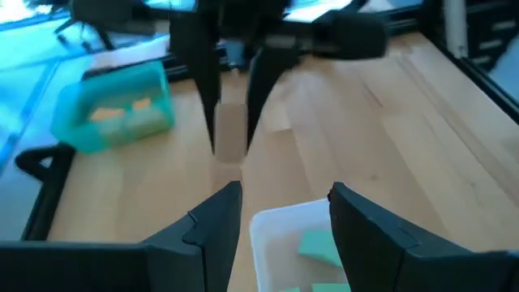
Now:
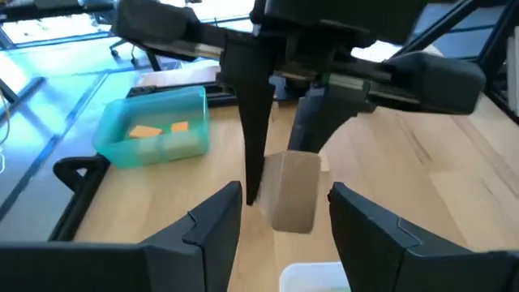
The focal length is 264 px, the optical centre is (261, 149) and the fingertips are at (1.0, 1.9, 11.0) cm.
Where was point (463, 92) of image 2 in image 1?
[370, 39]
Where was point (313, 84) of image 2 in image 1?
[256, 46]
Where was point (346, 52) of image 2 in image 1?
[274, 14]
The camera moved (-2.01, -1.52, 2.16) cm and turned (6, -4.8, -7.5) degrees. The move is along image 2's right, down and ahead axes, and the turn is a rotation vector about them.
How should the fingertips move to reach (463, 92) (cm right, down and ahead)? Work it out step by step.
Match in image 1: (370, 39)
Lens distortion: small
Without the rotation = (370, 39) rotated by (-6, 4.8, 7.5) degrees = (404, 83)
Disparity in x = 404 - 463 = -59 px
Pixels from centre = 404 - 261 = 143 px
Depth = (focal length · move right - pixels from centre · move ahead) / disparity = (264 · (-2.01) - 143 · 2.16) / (-59) = (-530.64 - 308.88) / (-59) = -839.52 / (-59) = 14.2 cm
Right of the camera = (x - centre x) · depth / focal length = (463 - 261) · 14.2 / 264 = 10.9 cm
Down from the camera = (y - centre y) · depth / focal length = (92 - 149) · 14.2 / 264 = -3.1 cm
From the fingertips = (right, down, depth) - fingertips = (10.9, -3.1, 14.2) - (1.0, 1.9, 11.0) = (9.9, -5.0, 3.2) cm
Between the fingers? no
